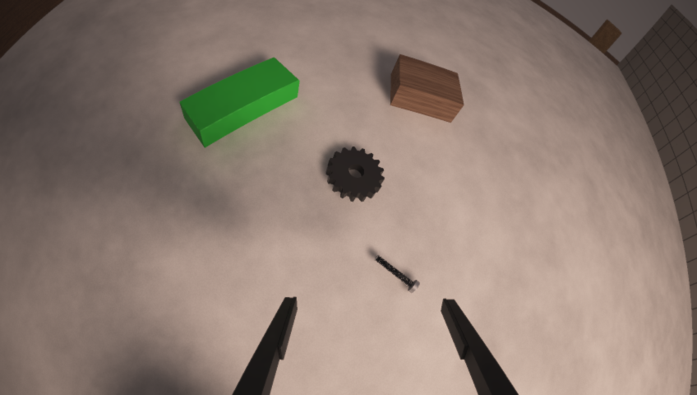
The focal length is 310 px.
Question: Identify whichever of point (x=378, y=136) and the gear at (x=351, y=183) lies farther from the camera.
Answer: point (x=378, y=136)

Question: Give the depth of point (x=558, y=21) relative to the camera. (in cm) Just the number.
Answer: 59.8

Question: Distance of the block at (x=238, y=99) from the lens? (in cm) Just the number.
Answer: 21.5

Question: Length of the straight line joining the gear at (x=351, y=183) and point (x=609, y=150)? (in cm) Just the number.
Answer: 44.4

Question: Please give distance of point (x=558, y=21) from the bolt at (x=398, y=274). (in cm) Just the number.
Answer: 84.4

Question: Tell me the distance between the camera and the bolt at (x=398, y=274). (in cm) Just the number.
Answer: 19.9

